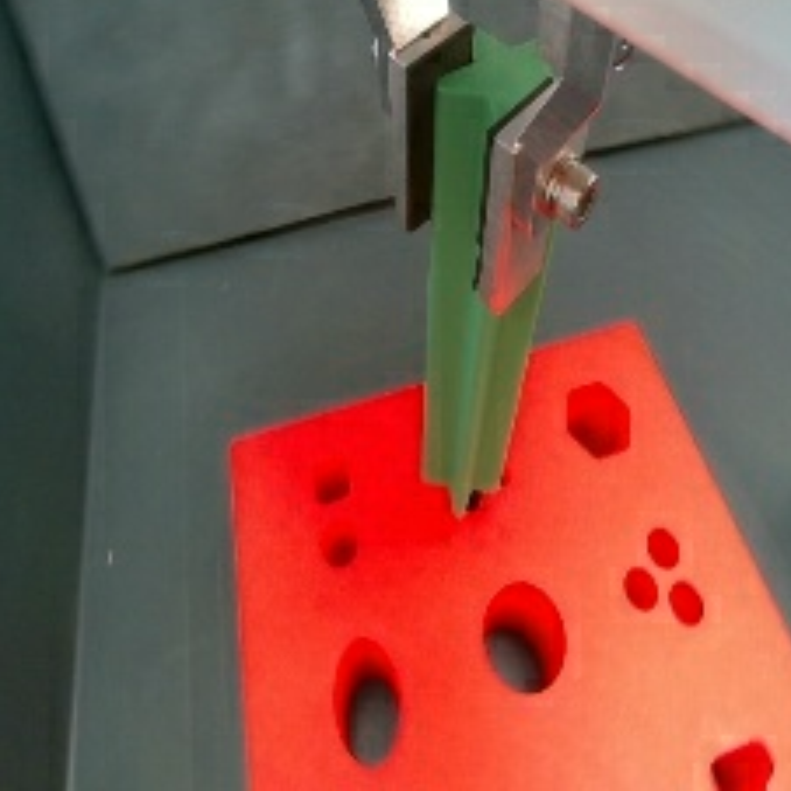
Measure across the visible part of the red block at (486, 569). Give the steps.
Actual size: about 23.4 cm
Opposite edges: (241, 582), (751, 557)
Size in the image = sqrt((751 - 241)^2 + (582 - 557)^2) = 511 px
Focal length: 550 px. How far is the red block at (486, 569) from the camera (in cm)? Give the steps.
Distance from the camera = focal length * actual size / size in the image = 550 * 23.4 / 511 = 25.2 cm
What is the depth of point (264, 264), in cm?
40.3
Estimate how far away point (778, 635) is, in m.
0.236
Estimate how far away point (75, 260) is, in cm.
36.7
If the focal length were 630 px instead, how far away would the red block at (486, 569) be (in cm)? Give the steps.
Distance from the camera = focal length * actual size / size in the image = 630 * 23.4 / 511 = 28.8 cm
